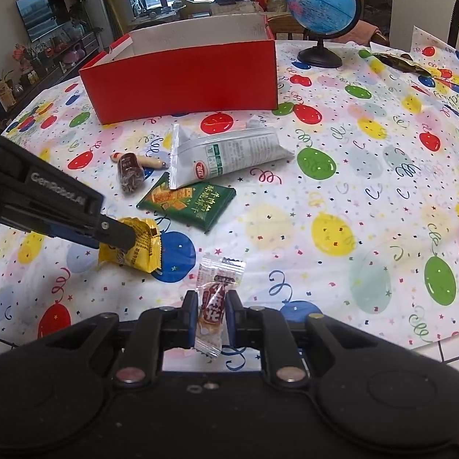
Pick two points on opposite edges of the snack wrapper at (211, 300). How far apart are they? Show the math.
True size ≈ 5.2 cm
Edge pixels: (198, 349), (224, 257)
Apparent size = √((224 - 198)² + (349 - 257)²) = 96 px
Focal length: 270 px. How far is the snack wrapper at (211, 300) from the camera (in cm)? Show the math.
Depth = focal length × true size / apparent size = 270 × 5.2 / 96 = 14.6 cm
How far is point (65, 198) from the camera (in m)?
0.11
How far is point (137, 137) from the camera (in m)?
0.35
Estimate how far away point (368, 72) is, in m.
0.40
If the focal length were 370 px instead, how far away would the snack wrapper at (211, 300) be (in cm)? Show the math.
Depth = focal length × true size / apparent size = 370 × 5.2 / 96 = 20.0 cm
